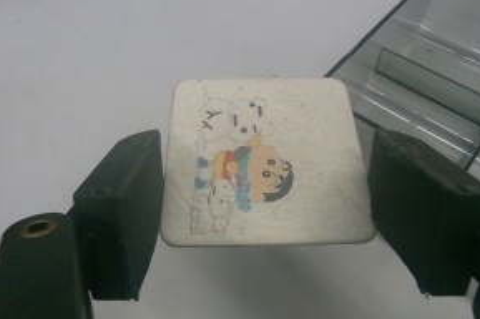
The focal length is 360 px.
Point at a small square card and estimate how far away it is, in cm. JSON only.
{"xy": [266, 185], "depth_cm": 9.1}
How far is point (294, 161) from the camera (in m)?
0.093
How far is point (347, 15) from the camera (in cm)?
22.8
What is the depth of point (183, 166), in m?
0.094
